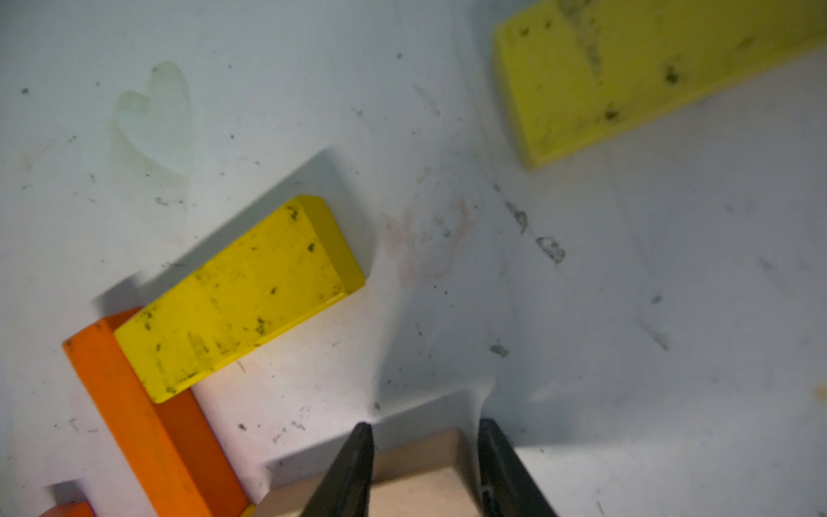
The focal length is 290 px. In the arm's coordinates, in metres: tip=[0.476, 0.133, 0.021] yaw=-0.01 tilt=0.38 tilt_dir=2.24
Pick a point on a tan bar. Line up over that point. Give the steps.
Tan bar: at (416, 475)
Where the gripper would land: (422, 422)
Offset right in the image ≈ 0.001 m
Offset up in the image ≈ -0.007 m
Image right, in the arm's axes = (cos(yaw), sin(yaw)) = (cos(-0.01), sin(-0.01)) = (1.000, -0.010)
Image up, in the arm's axes = (-sin(yaw), cos(yaw)) = (0.010, 1.000)
Move = offset right × image right + offset up × image up = 0.001 × (1.000, -0.010) + (-0.007) × (0.010, 1.000) = (0.001, -0.007) m
Goal = tip + move = (0.476, 0.133) + (0.001, -0.007) = (0.477, 0.126) m
Distance to move = √(0.001² + (-0.007)²) = 0.007 m
Lined up to begin with (within 0.02 m)? 0.007 < 0.02, so yes
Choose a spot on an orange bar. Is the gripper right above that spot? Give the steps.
Orange bar: at (148, 416)
Where the gripper would land: (422, 422)
Offset right in the image ≈ -0.102 m
Offset up in the image ≈ -0.005 m (as if seen from straight overhead; perspective puts the point's pixel above the landing spot)
Image right, in the arm's axes = (cos(yaw), sin(yaw)) = (cos(-0.01), sin(-0.01)) = (1.000, -0.010)
Image up, in the arm's axes = (-sin(yaw), cos(yaw)) = (0.010, 1.000)
Move = offset right × image right + offset up × image up = -0.102 × (1.000, -0.010) + (-0.005) × (0.010, 1.000) = (-0.102, -0.004) m
Goal = tip + move = (0.476, 0.133) + (-0.102, -0.004) = (0.374, 0.129) m
Distance to move = √((-0.102)² + (-0.004)²) = 0.102 m
Lined up (within 0.02 m)? 0.102 ≥ 0.02, so no
